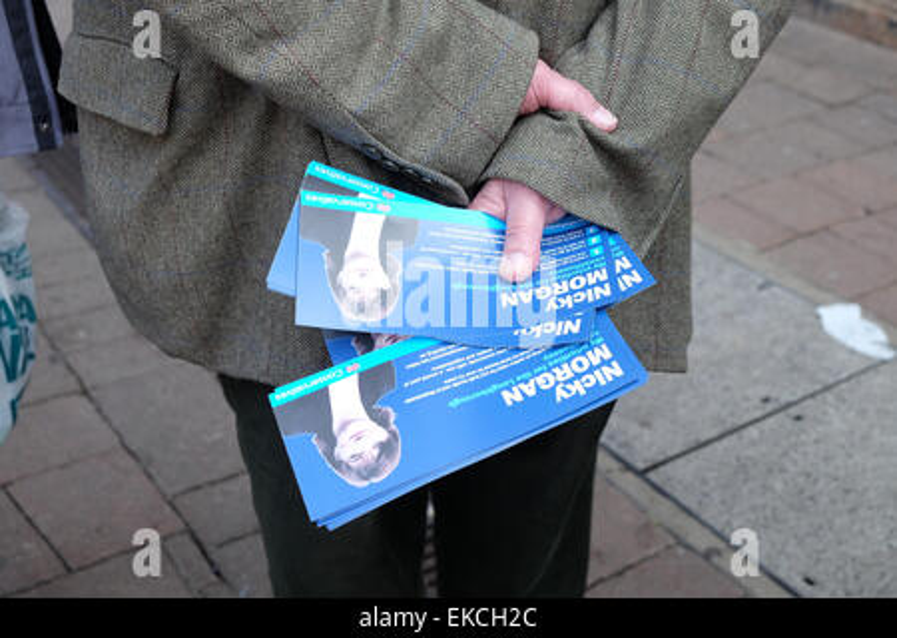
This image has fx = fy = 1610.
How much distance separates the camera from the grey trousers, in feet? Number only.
5.4
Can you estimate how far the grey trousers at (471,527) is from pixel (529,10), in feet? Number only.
1.8
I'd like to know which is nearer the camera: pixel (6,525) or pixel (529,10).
pixel (529,10)
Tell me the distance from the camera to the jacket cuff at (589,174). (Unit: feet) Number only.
4.3
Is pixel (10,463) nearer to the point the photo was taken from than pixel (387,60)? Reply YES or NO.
NO
